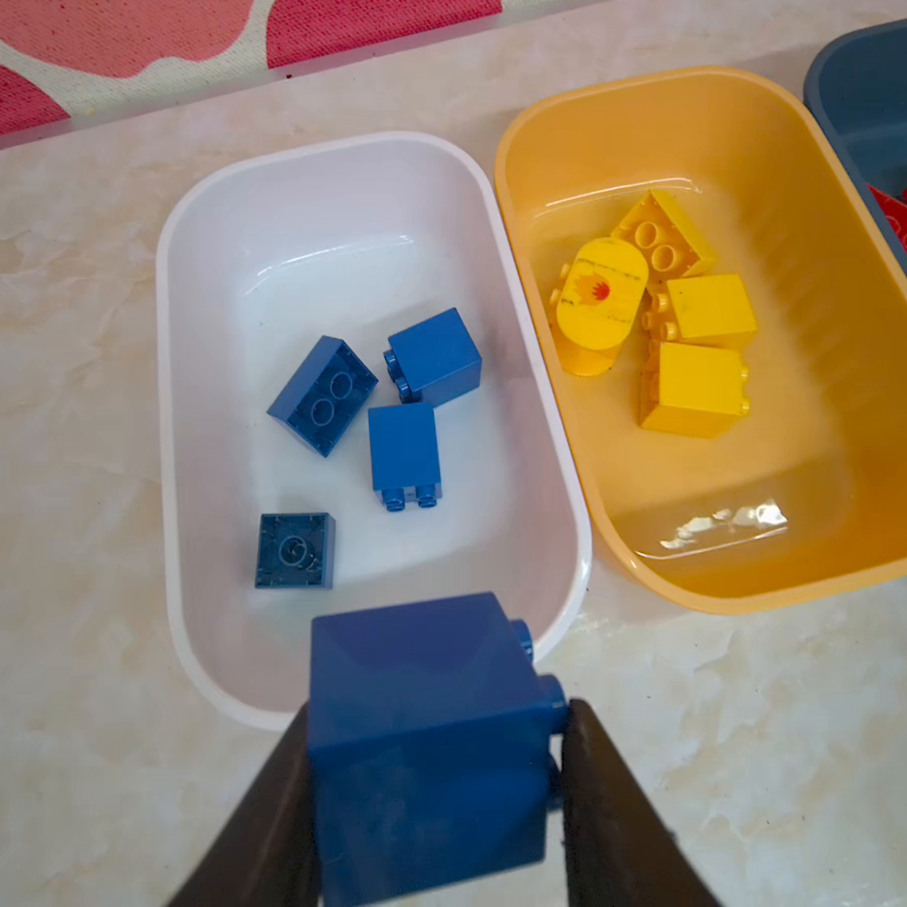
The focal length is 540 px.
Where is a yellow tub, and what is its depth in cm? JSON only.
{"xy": [858, 444], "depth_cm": 26.5}
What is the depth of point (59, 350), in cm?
31.5
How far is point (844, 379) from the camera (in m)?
0.268
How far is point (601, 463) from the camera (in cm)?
27.7
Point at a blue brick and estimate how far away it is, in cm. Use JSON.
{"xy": [434, 710], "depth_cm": 8.3}
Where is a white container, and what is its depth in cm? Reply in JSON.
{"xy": [338, 239], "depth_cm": 31.8}
